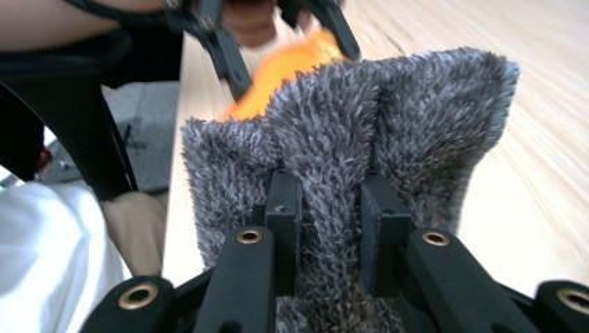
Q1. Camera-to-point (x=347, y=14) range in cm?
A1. 44

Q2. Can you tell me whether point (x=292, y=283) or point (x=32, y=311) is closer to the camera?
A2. point (x=292, y=283)

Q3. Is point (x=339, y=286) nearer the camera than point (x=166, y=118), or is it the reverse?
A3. point (x=339, y=286)

